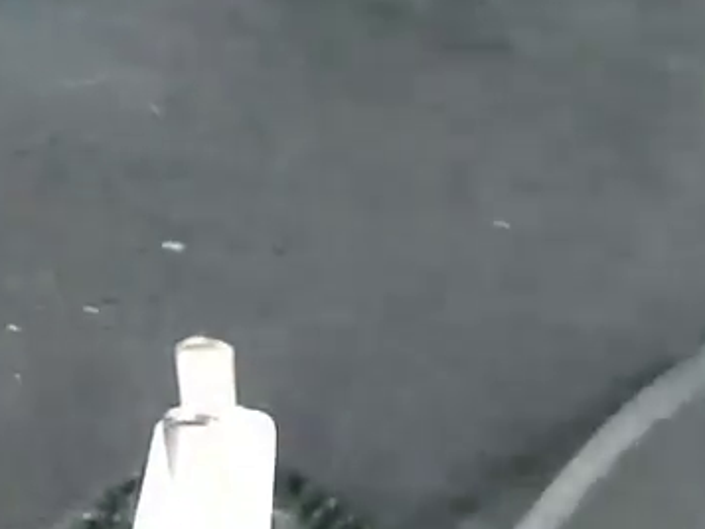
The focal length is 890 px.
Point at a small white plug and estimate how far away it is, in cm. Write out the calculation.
Location: (206, 486)
Edge pixels: (140, 501), (271, 517)
Span in pixels = √((271 - 140)² + (517 - 501)²) = 132 px
Real span ≈ 1.7 cm
Distance = focal length × real span / span in pixels = 890 × 1.7 / 132 = 11.5 cm
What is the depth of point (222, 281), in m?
0.146
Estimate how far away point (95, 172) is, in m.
0.137
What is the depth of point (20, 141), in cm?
13.5
